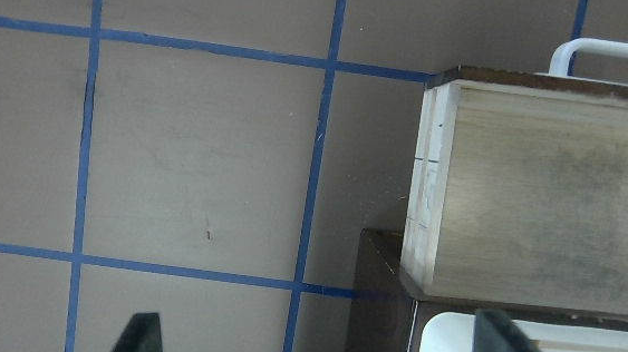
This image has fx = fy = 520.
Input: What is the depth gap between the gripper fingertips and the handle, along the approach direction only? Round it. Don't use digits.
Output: Twenty-five centimetres
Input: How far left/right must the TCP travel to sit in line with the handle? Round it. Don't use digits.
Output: Twenty-two centimetres to the right
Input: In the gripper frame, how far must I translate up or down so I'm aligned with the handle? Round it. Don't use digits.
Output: Nine centimetres up
